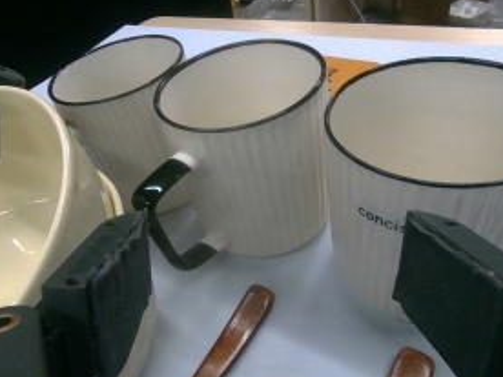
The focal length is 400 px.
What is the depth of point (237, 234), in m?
0.218
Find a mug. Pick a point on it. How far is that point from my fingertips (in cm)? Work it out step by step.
Where the fingertips would meet: pixel (269, 231), depth ≈ 11.2 cm
Mug: pixel (243, 97), depth ≈ 24.0 cm
Forward = object depth − fingertip depth = 24.0 − 11.2 = 12.8 cm
Right of the fingertips ≈ -0.6 cm
Down from the fingertips ≈ -7.4 cm
Total distance = √(forward² + right² + down²) = √(12.8² + (-0.6)² + (-7.4)²) = 14.8 cm
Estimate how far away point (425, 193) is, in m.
0.128
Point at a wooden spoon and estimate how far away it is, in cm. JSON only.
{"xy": [256, 303], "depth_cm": 20.9}
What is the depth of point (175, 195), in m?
0.270
